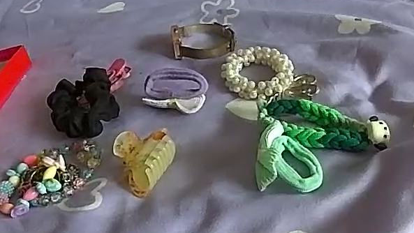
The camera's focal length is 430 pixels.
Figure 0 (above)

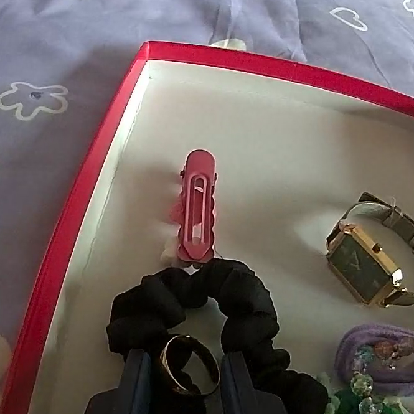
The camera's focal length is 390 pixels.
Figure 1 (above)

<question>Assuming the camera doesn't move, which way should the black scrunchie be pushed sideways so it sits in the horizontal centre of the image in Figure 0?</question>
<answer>Right.</answer>
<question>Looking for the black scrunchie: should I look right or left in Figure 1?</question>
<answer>Left.</answer>
